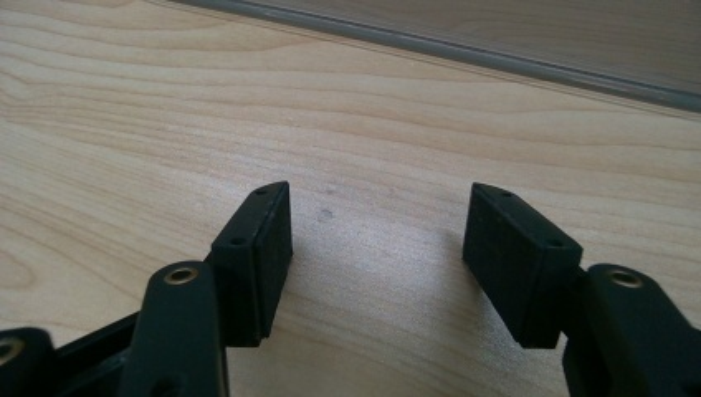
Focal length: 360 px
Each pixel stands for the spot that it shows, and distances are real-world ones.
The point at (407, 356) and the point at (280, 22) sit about 15 centimetres from each other.
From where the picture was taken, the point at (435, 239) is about 11 centimetres away.
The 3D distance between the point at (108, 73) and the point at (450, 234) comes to 15 centimetres.
